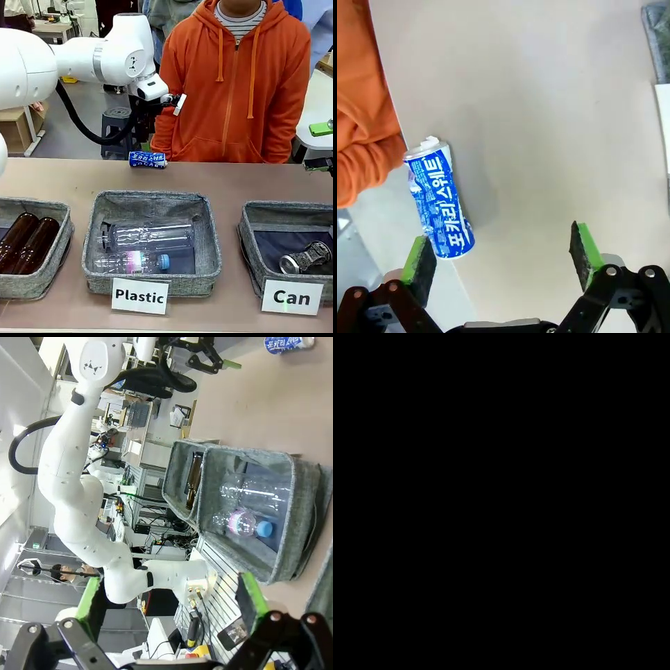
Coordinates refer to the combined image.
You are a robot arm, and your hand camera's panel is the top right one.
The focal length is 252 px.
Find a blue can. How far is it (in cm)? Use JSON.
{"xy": [439, 209], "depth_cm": 25.8}
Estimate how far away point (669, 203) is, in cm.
26.5
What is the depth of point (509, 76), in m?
0.250
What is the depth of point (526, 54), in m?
0.241
